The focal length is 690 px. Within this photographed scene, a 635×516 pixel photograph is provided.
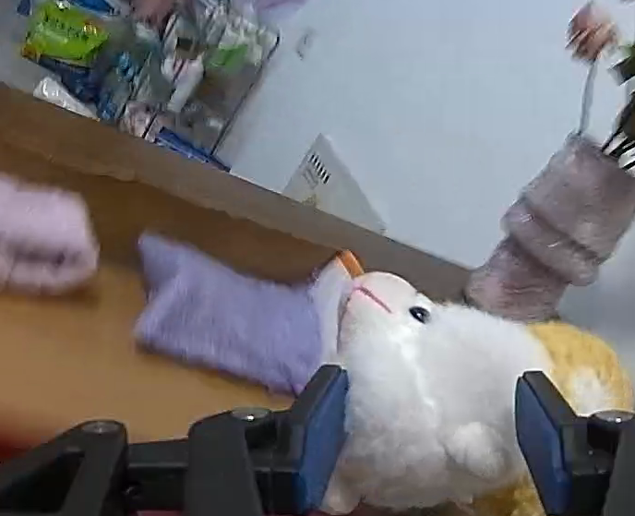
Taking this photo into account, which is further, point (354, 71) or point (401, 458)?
point (354, 71)

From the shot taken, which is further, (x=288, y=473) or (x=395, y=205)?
(x=395, y=205)

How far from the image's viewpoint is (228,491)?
0.084 meters

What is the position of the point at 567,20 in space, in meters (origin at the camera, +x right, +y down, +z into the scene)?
(0.446, -0.434, 1.146)

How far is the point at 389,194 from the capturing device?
1.444m

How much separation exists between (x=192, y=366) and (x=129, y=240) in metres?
0.096

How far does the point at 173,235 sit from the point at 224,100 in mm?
1794

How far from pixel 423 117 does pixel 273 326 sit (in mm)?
1044

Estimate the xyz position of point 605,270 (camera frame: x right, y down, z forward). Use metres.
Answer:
(0.418, 0.022, 0.946)

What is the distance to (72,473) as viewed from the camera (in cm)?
8.9

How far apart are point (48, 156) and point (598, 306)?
80.1cm

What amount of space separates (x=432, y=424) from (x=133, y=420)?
0.811 ft

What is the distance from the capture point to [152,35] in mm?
2405

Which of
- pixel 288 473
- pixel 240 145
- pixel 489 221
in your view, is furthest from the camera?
pixel 240 145

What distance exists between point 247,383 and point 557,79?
3.035 feet

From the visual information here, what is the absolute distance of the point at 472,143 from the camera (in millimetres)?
1275

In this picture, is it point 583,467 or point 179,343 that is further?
point 179,343

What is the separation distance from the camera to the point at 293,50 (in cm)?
202.2

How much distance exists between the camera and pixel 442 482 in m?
0.145

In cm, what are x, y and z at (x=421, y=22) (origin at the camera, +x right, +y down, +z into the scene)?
(23.1, -54.6, 152.5)

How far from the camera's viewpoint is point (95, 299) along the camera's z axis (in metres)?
0.418

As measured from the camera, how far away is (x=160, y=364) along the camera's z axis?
0.405 metres

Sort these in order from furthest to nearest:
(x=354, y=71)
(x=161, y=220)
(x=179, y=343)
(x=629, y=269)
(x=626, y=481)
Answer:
(x=354, y=71) > (x=629, y=269) > (x=161, y=220) > (x=179, y=343) > (x=626, y=481)
